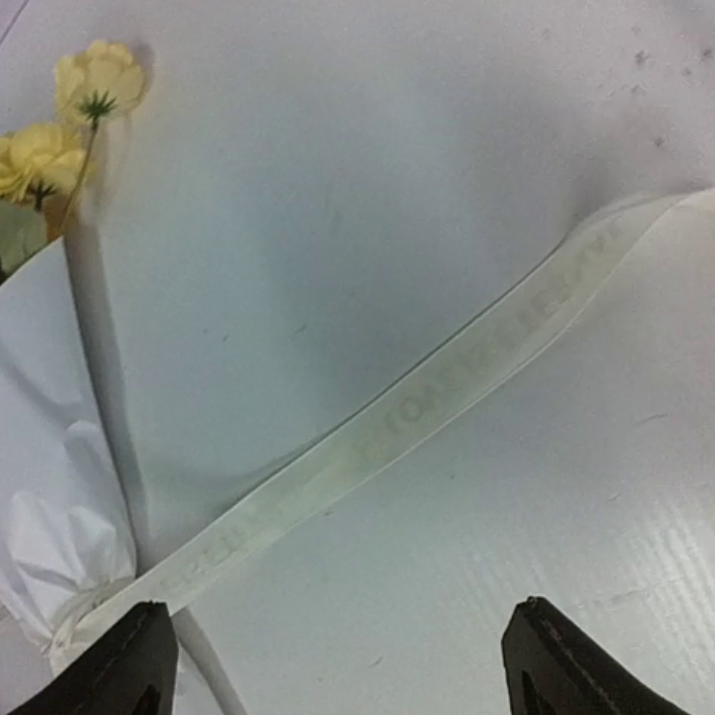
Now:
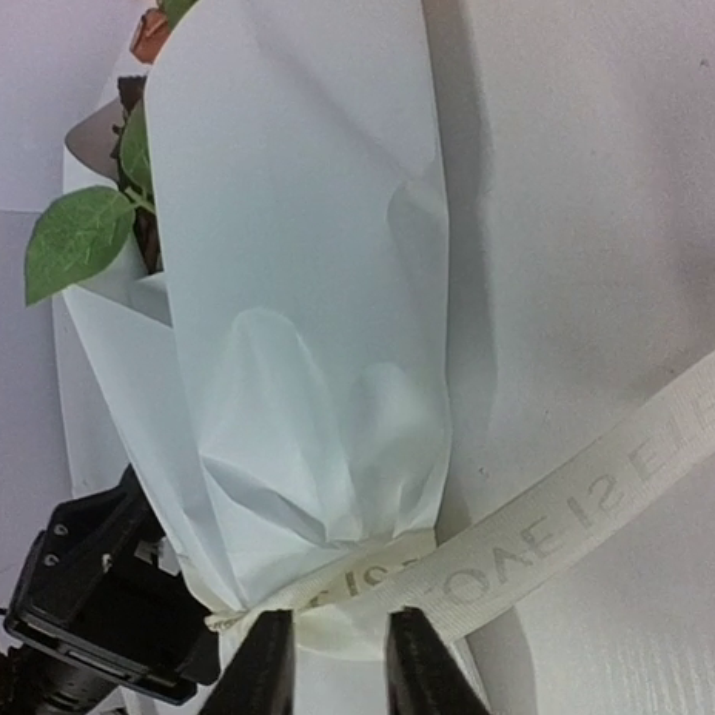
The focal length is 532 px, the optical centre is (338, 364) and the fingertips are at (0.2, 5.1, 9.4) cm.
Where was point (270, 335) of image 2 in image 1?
[28, 502]
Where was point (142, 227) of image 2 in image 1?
out of view
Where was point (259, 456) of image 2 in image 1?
[37, 557]
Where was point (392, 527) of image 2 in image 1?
[108, 579]
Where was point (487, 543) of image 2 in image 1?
[156, 580]
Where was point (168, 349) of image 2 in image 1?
out of view
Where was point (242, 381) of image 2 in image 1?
[22, 523]
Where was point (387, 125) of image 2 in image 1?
[59, 396]
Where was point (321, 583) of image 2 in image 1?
[82, 610]
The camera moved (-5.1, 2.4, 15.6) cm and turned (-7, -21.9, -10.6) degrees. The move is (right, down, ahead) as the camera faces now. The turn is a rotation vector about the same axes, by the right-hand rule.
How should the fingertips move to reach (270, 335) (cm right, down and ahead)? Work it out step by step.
In image 1: (28, 502)
Lens distortion: too large to triangulate
Depth by eye ≈ 11.9 cm
Right of the camera = (x - centre x) * depth / focal length = (270 - 338) * 11.9 / 532 = -1.5 cm
Down from the camera = (y - centre y) * depth / focal length = (335 - 364) * 11.9 / 532 = -0.6 cm
Offset = (right, down, depth) - fingertips = (-1.5, -0.6, 11.9) - (0.2, 5.1, 9.4) = (-1.7, -5.7, 2.5) cm
Between the fingers? no
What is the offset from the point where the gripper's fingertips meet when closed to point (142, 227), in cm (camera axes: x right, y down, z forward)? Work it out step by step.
In image 1: out of view, so can't triangulate
Depth by eye ≈ 16.2 cm
Right of the camera ≈ -6.4 cm
Down from the camera ≈ -4.5 cm
Offset = (right, down, depth) - fingertips = (-6.4, -4.5, 16.2) - (0.2, 5.1, 9.4) = (-6.6, -9.6, 6.8) cm
Between the fingers? no
